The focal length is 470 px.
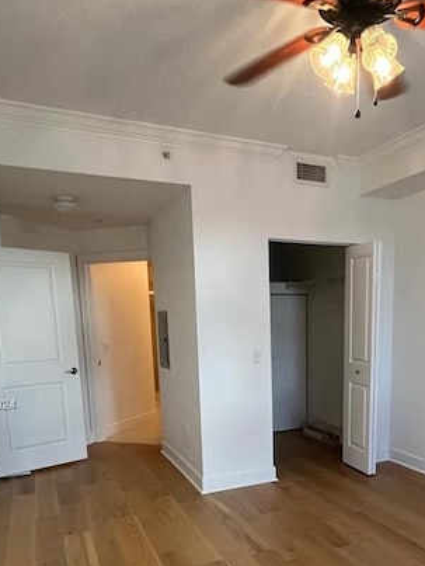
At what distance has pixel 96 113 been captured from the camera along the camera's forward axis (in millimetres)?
3486

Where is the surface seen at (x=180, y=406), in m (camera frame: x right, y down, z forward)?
(-0.28, 1.16, 4.22)

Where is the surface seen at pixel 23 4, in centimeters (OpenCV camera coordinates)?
(-74, -107, 246)

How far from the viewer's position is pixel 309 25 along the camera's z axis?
2.46 metres

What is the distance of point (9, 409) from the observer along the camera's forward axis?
438 cm

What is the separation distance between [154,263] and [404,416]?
9.30 feet

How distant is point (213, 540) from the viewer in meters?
2.69

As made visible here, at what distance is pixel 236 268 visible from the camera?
385cm

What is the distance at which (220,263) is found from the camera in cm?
381

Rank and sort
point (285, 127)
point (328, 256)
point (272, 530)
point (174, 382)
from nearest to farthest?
point (272, 530) < point (285, 127) < point (174, 382) < point (328, 256)

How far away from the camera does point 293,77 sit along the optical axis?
2.91 meters

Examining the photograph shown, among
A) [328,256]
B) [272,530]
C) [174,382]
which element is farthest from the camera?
[328,256]

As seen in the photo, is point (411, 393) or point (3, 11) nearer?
point (3, 11)

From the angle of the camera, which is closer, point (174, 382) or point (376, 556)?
point (376, 556)

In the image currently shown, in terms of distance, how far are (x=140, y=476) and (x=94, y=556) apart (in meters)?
1.43

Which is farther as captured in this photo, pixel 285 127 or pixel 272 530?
pixel 285 127

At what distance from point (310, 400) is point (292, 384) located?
0.31m

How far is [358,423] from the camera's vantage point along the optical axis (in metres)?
3.98

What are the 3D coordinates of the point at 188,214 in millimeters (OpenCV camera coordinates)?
(-139, -444, 3859)

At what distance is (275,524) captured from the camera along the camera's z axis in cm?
286

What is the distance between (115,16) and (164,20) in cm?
21

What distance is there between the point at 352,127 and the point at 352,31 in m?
1.63

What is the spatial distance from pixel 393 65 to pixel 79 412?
158 inches
